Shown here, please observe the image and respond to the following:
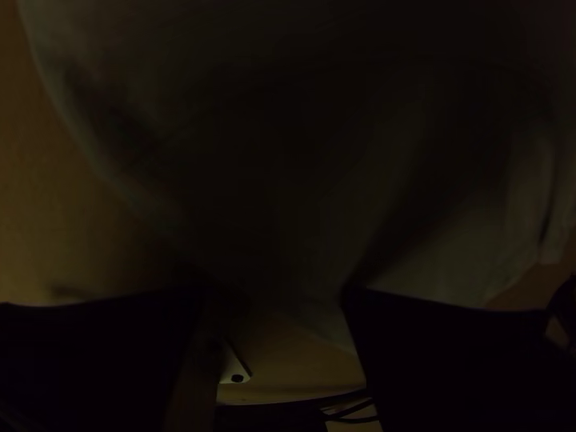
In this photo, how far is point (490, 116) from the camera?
3.15 inches

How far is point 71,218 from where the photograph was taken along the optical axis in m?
0.091

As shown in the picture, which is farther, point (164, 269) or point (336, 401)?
point (336, 401)

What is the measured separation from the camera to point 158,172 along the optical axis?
0.084 meters

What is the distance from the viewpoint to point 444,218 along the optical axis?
10.0cm

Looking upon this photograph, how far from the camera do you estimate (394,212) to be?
0.319 feet

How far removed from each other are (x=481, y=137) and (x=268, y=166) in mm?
82

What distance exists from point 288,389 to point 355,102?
177 millimetres

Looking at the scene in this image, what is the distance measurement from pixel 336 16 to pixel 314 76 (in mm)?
21

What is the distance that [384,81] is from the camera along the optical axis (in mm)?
75

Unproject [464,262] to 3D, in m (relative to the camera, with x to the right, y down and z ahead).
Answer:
(0.085, 0.022, 0.112)

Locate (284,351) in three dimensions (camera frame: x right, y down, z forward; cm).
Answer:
(-0.1, 7.4, 13.8)

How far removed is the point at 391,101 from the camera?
0.255 feet

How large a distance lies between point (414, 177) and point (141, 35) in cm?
10.2

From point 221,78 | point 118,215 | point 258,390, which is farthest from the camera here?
point 258,390

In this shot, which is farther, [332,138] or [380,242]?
[380,242]

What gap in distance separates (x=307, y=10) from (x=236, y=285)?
0.103 meters

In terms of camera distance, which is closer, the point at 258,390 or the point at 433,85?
the point at 433,85

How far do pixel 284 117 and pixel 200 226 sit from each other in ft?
0.157

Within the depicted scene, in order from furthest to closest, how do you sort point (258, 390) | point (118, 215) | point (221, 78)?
1. point (258, 390)
2. point (118, 215)
3. point (221, 78)

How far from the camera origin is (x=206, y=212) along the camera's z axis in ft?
0.304

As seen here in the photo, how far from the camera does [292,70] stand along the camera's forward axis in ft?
0.236

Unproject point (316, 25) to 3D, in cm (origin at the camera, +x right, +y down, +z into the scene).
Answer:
(0.9, -5.4, 6.5)
